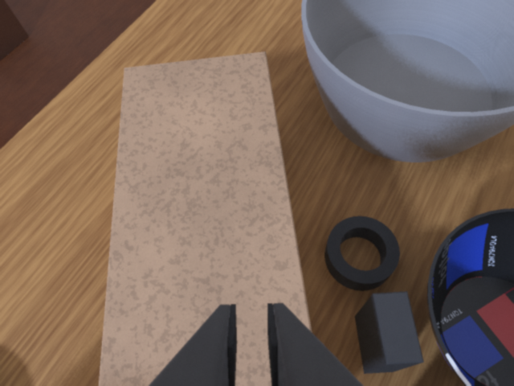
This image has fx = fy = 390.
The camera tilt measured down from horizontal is 61°.
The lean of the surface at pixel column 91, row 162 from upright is 90°.
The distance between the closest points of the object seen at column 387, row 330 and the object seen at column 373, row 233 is 1.7 cm.
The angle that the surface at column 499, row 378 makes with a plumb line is 90°.
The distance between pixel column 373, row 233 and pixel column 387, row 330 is 9.0 cm.
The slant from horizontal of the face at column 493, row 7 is 74°.
